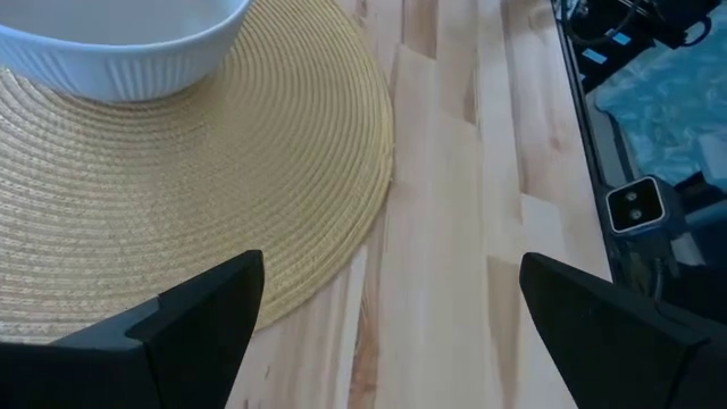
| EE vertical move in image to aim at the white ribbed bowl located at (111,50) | up |
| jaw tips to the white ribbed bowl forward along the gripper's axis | 7.3 cm |
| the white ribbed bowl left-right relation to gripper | left |
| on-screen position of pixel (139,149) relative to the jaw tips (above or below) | above |
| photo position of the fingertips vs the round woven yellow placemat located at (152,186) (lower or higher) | lower |
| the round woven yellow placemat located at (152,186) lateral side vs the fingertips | left |
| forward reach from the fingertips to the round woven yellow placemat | 10.0 cm |
